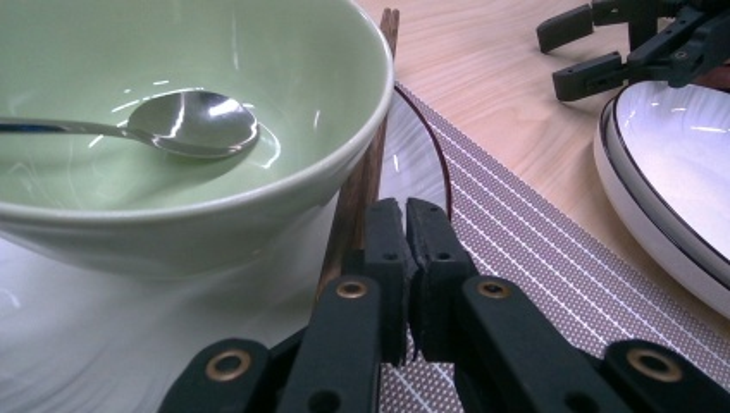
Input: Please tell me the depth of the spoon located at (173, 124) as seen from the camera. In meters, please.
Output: It's roughly 0.137 meters from the lens.
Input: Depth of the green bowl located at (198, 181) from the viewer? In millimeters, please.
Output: Somewhere near 147 millimeters.
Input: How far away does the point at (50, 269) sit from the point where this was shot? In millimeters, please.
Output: Around 119 millimeters.
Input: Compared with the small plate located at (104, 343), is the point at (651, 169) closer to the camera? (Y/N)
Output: N.
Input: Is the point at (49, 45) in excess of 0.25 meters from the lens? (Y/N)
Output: N.
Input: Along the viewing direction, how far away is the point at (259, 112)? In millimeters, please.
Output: It's about 164 millimeters away.
